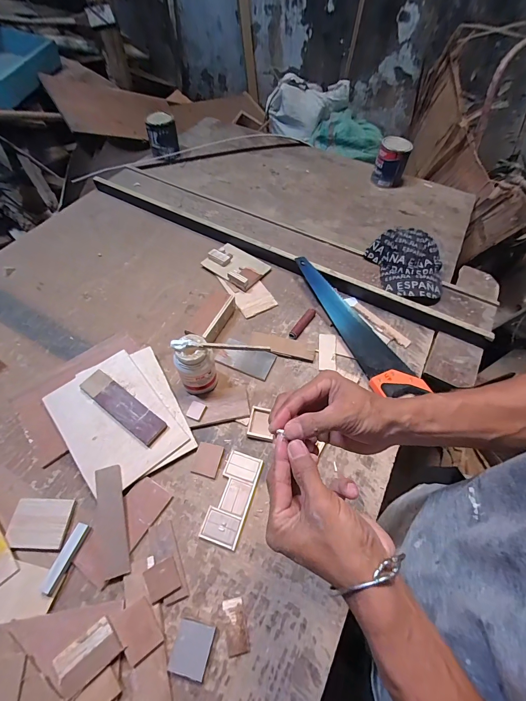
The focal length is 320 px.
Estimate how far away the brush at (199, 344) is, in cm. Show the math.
Opposite edges: (169, 345), (270, 347)
Actual span across the line of sight ≈ 19.4 cm
Span in pixels = √((270 - 169)² + (347 - 345)²) = 101 px
Depth = focal length × actual span / span in pixels = 320 × 19.4 / 101 = 61.5 cm
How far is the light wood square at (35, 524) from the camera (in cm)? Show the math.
Opposite edges: (8, 525), (69, 525)
Actual span across the line of sight ≈ 10.7 cm
Span in pixels = 69 - 8 = 61 px
Depth = focal length × actual span / span in pixels = 320 × 10.7 / 61 = 56.1 cm
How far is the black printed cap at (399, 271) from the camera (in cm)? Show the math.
Opposite edges: (364, 258), (440, 259)
Actual span across the line of sight ≈ 20.6 cm
Span in pixels = √((440 - 364)² + (259 - 258)²) = 76 px
Depth = focal length × actual span / span in pixels = 320 × 20.6 / 76 = 86.7 cm
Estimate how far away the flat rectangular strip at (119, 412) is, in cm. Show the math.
Opposite edges: (87, 378), (159, 437)
Actual span across the line of sight ≈ 18.9 cm
Span in pixels = √((159 - 87)² + (437 - 378)²) = 93 px
Depth = focal length × actual span / span in pixels = 320 × 18.9 / 93 = 65.0 cm
